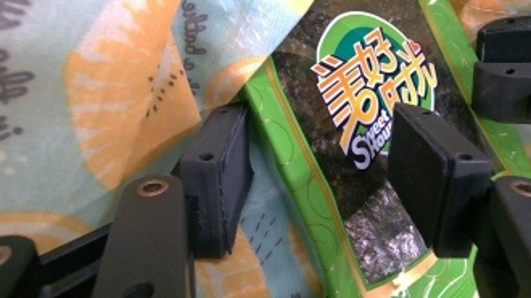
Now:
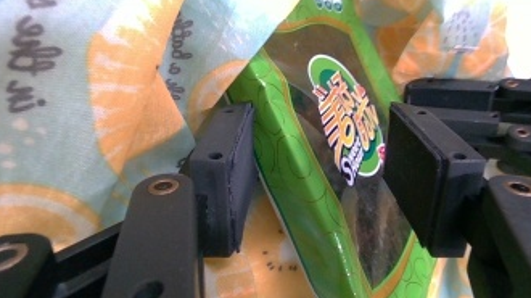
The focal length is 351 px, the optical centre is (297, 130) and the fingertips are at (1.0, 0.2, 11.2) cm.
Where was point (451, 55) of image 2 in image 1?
out of view
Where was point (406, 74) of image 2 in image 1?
[482, 13]
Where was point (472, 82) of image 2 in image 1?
out of view
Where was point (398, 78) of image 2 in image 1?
[469, 19]
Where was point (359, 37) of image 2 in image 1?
out of view
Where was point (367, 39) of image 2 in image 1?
out of view
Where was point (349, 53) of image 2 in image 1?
[404, 1]
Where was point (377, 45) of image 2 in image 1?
out of view
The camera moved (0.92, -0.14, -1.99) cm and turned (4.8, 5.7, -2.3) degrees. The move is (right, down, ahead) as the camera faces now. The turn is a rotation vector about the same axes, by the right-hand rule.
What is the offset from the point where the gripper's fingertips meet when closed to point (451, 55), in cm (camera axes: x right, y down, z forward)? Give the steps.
In image 1: out of view, so can't triangulate
Estimated depth ≈ 16.0 cm
Right of the camera = (x − centre x) × depth ÷ focal length = (451 − 297) × 16.0 ÷ 351 = 7.0 cm
Down from the camera = (y − centre y) × depth ÷ focal length = (55 − 130) × 16.0 ÷ 351 = -3.4 cm
Offset = (right, down, depth) − fingertips = (7.0, -3.4, 16.0) − (1.0, 0.2, 11.2) = (6.0, -3.6, 4.8) cm
Would closing now pinch that exact spot? no
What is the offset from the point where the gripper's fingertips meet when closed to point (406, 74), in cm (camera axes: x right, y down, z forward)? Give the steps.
In image 1: (482, 13)
Lens distortion: small
With the camera's turn undone = (482, 13) rotated by (-4.8, -5.7, 2.3) degrees = (440, 56)
Disparity in x = 440 − 406 = 34 px
Pixels from centre = 440 − 297 = 143 px
Depth = (focal length × move right − pixels from centre × move ahead) ÷ disparity = (351 × 0.92 − 143 × (-1.99)) ÷ 34 = (322.92 − (-284.57)) ÷ 34 = 607.49 ÷ 34 = 17.9 cm
Right of the camera = (x − centre x) × depth ÷ focal length = (406 − 297) × 17.9 ÷ 351 = 5.6 cm
Down from the camera = (y − centre y) × depth ÷ focal length = (74 − 130) × 17.9 ÷ 351 = -2.9 cm
Offset = (right, down, depth) − fingertips = (5.6, -2.9, 17.9) − (1.0, 0.2, 11.2) = (4.6, -3.1, 6.7) cm
Would closing now pinch that exact spot? no
